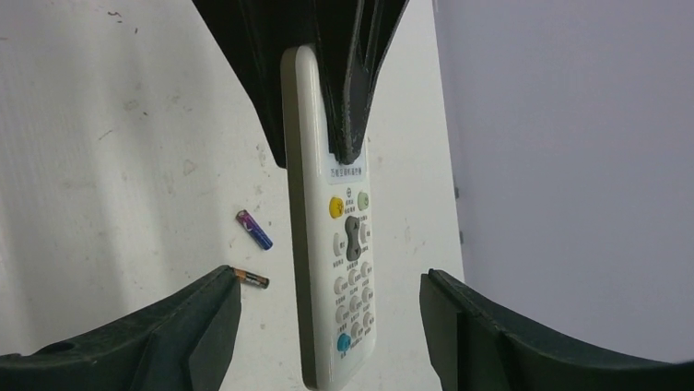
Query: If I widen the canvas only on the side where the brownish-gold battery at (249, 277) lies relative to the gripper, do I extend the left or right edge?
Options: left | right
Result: left
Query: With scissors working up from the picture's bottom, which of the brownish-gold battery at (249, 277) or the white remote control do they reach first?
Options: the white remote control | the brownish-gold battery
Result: the brownish-gold battery
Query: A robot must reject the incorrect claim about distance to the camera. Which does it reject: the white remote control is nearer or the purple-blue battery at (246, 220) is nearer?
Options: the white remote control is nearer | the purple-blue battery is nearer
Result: the purple-blue battery is nearer
